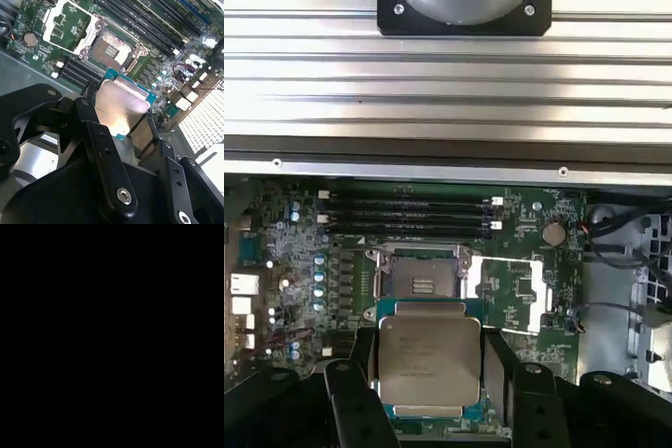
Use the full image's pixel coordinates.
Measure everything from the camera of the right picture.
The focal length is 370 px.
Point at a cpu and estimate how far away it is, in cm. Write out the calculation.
Position in the image: (429, 363)
Edge pixels: (427, 415), (431, 303)
Size in the image = √((431 - 427)² + (415 - 303)²) = 112 px
True size ≈ 4.8 cm
Distance from the camera = focal length × true size / size in the image = 370 × 4.8 / 112 = 15.9 cm
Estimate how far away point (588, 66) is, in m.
0.18
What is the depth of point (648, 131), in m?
0.18
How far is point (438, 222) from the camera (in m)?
0.33
